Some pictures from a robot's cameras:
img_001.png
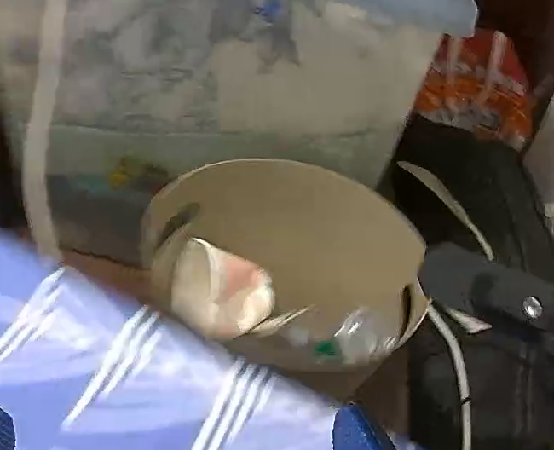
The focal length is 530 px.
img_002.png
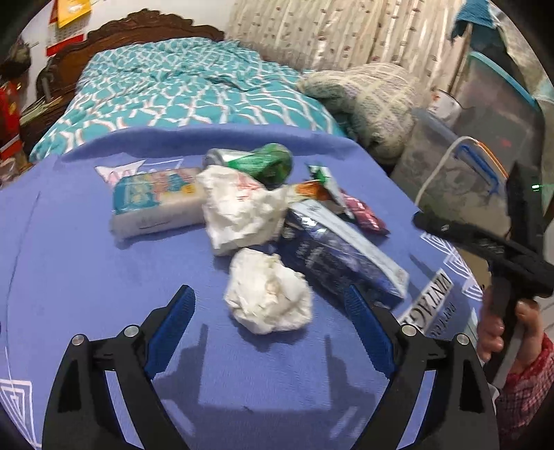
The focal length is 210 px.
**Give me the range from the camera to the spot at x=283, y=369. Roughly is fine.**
13 centimeters

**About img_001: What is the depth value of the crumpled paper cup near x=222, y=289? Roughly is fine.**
43 centimeters

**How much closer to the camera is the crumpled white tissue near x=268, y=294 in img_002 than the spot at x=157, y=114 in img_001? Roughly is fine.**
33 centimeters

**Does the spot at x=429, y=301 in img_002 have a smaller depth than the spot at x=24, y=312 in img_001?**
yep

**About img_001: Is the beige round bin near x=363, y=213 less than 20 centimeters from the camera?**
nope

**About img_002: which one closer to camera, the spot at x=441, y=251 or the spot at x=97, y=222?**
the spot at x=97, y=222

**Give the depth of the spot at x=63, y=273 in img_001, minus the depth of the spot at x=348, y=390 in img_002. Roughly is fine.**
16 centimeters

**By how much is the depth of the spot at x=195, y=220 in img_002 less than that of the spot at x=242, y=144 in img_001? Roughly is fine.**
27 centimeters

